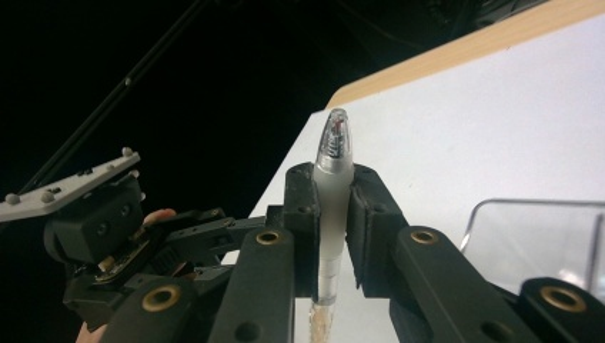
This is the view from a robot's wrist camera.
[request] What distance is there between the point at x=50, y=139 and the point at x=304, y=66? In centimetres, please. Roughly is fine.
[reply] 100
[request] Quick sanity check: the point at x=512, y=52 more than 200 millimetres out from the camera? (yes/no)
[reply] yes
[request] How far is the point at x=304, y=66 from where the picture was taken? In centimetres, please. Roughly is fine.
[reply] 142
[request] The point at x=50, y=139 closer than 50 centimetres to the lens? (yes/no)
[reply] no
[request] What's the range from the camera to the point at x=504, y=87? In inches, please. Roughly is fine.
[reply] 12
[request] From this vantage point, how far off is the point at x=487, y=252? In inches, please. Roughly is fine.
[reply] 6
